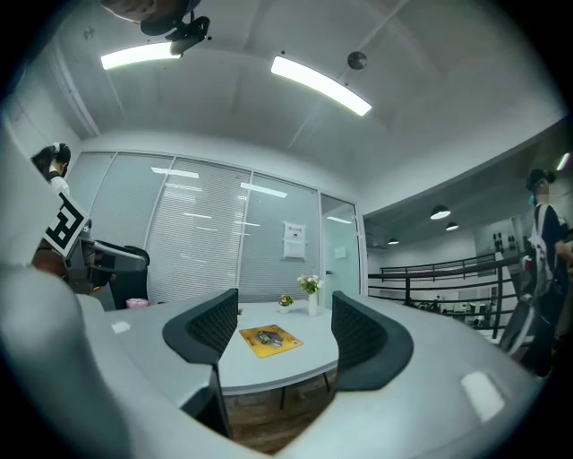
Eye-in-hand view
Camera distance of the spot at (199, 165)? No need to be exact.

Around 149 cm.

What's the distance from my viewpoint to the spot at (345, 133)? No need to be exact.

That's 202 cm.

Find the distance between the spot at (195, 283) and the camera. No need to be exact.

Close to 119 cm.

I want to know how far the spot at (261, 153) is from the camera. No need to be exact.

Somewhere near 188 cm.

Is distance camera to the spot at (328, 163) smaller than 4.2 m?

Yes.

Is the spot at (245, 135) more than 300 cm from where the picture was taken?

No.

